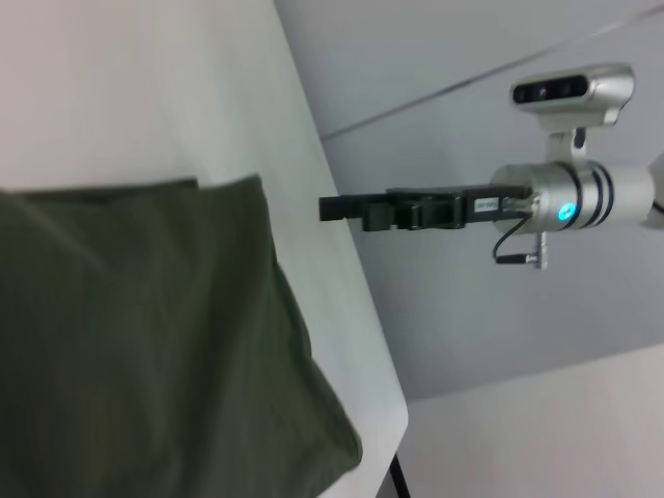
Can you tell me which is farther away, pixel 150,79 or pixel 420,62?
(a) pixel 150,79
(b) pixel 420,62
-> (b)
For this image, determine the depth of pixel 261,203.
(a) 18.2 cm
(b) 12.4 cm
(c) 39.0 cm
(d) 26.6 cm
-> (c)
What's the straight distance from pixel 150,79 over to pixel 261,203?
(a) 8.5 cm
(b) 13.5 cm
-> (b)
Is it pixel 153,56 or pixel 404,55 that's closer to the camera?
(a) pixel 404,55
(b) pixel 153,56
-> (b)
How distant is pixel 153,56 from pixel 532,250?
(a) 52.7 cm
(b) 106.5 cm
(c) 26.1 cm
-> (a)
Which object has the greater depth, pixel 532,250 or pixel 21,27?
(a) pixel 21,27
(b) pixel 532,250
-> (b)
Measure the straight-line distance from pixel 420,62 to pixel 404,55. (in centimeters)
-> 2.3 cm
